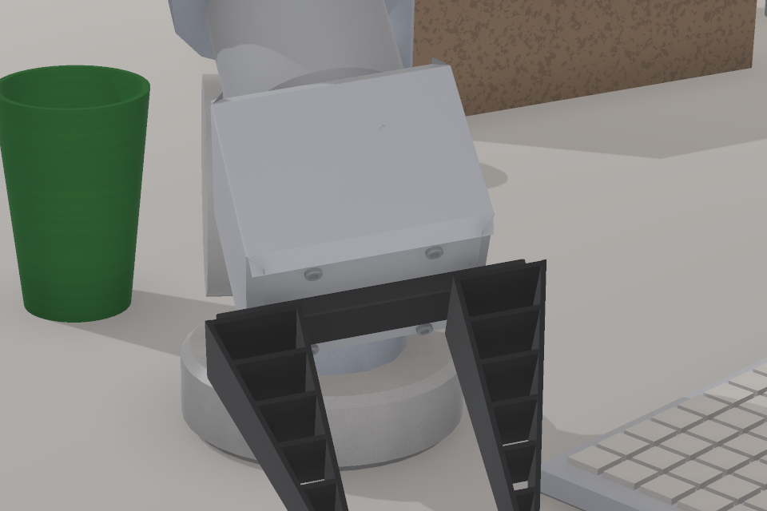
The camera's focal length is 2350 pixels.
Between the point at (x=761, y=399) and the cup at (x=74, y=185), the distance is 1.1 ft.
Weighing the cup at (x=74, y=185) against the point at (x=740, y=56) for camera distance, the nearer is the cup at (x=74, y=185).
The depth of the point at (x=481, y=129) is 4.8 ft.
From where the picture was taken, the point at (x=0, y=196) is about 4.3 ft away.
